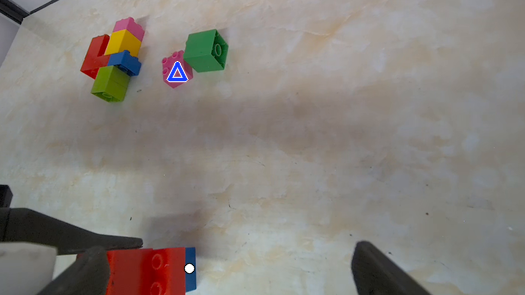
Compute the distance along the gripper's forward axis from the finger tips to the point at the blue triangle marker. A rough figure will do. roughly 9 inches
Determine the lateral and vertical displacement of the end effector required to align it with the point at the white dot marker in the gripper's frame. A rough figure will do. left 1 inch; down 5 inches
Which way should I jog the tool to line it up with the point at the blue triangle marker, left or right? left
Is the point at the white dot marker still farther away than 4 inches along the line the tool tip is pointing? nope
